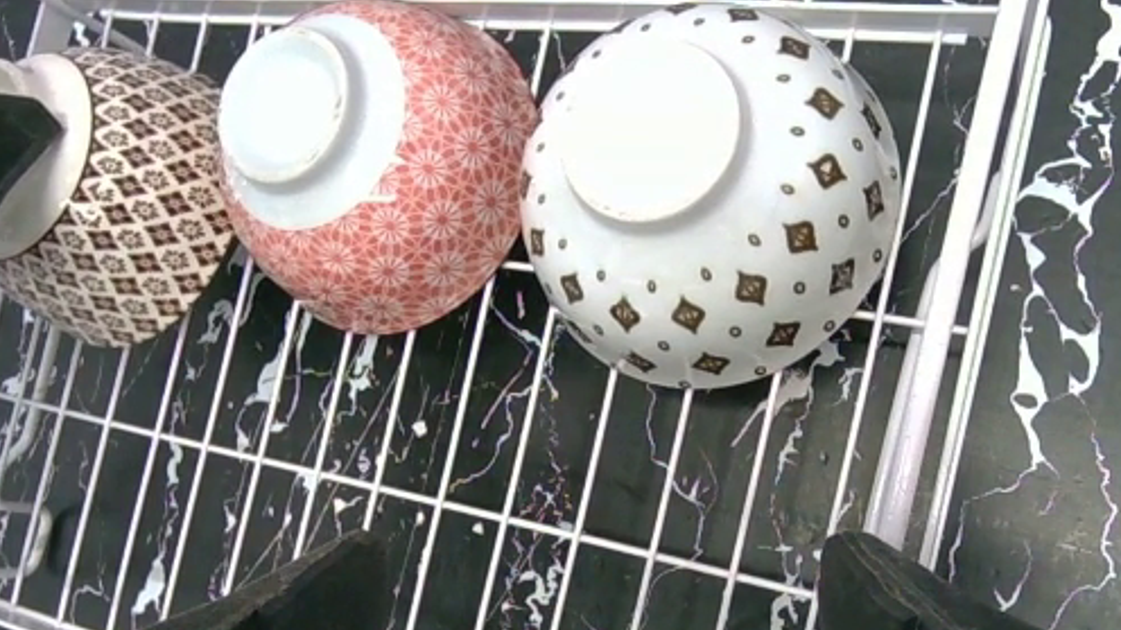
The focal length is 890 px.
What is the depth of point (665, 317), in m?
0.24
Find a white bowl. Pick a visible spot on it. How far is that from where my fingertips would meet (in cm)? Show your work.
Where the fingertips would meet: pixel (601, 546), depth ≈ 14.9 cm
White bowl: pixel (710, 161), depth ≈ 21.6 cm
Forward = object depth - fingertip depth = 21.6 - 14.9 = 6.7 cm
Right of the fingertips ≈ 2.3 cm
Down from the fingertips ≈ -8.6 cm
Straight-line distance = √(forward² + right² + down²) = √(6.7² + 2.3² + (-8.6)²) = 11.1 cm
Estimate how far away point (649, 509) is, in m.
0.33
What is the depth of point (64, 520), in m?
0.42
